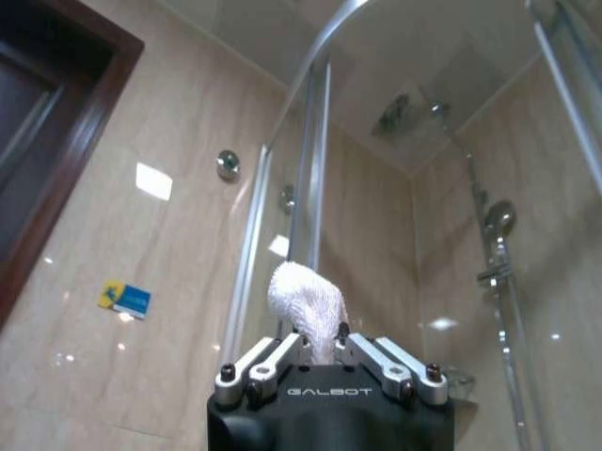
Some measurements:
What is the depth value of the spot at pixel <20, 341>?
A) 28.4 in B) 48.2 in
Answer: A)
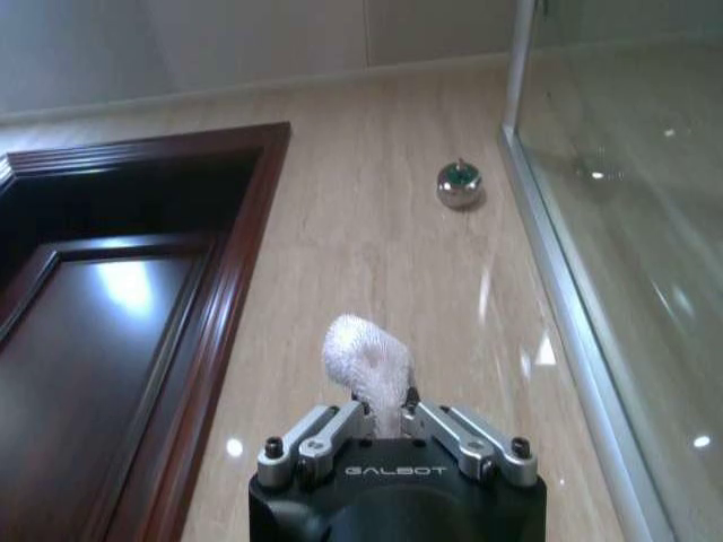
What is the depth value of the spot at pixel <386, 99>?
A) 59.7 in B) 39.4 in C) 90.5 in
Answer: B)
